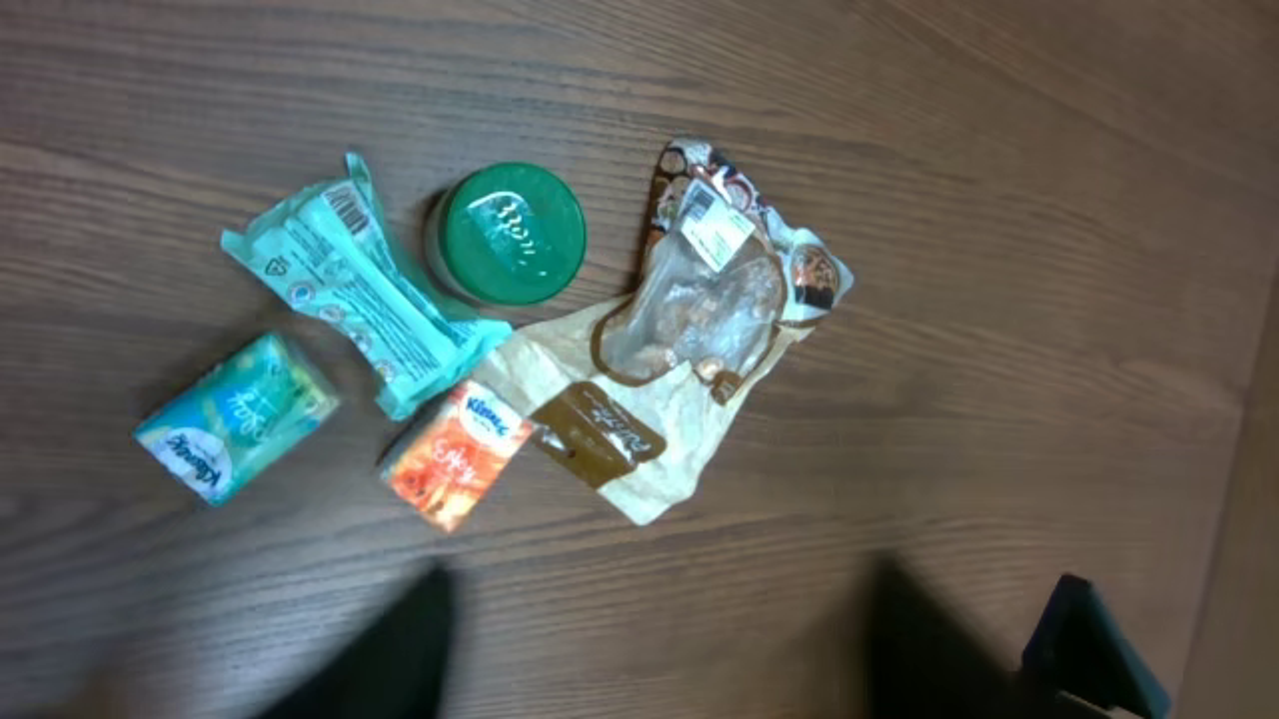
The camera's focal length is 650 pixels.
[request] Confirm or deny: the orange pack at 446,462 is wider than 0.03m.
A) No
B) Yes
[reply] B)
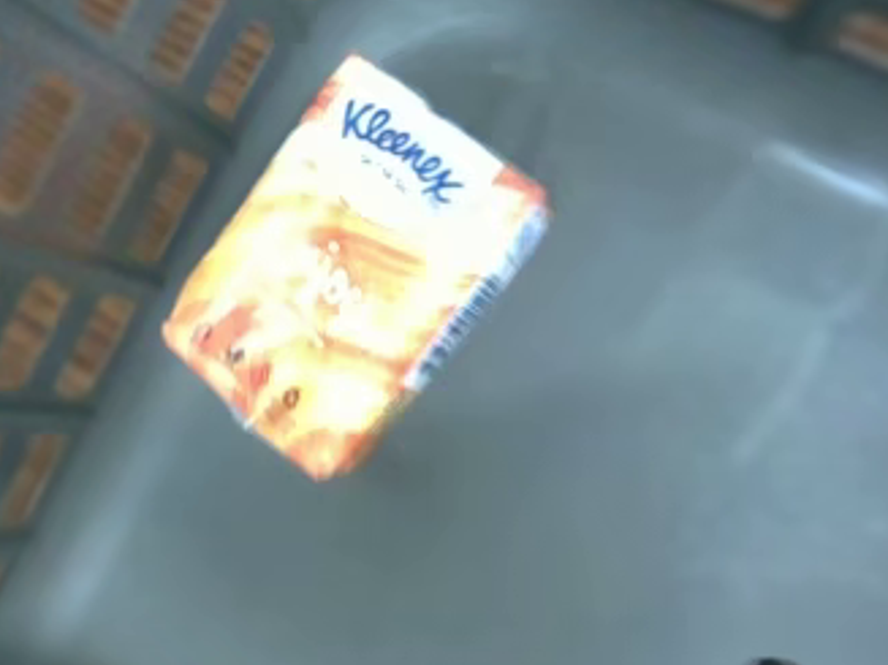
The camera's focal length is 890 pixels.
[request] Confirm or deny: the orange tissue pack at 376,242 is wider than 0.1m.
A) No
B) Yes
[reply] A)
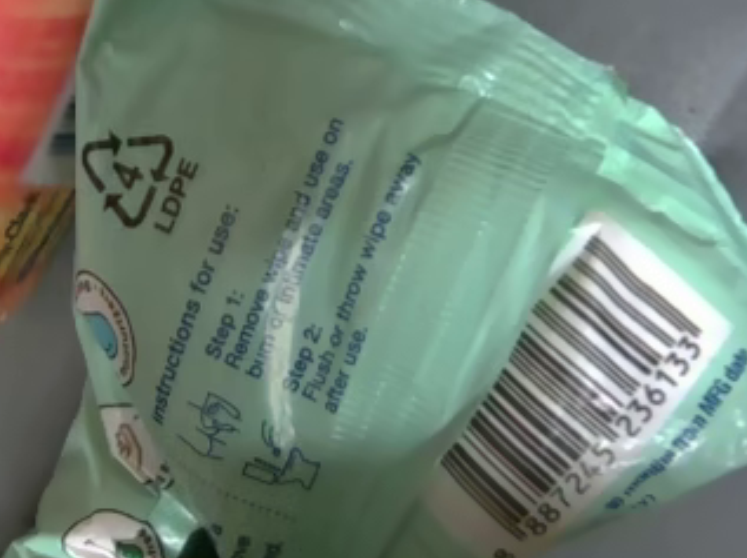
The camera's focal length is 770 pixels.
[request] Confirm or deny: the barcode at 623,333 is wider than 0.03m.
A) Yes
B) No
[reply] B)
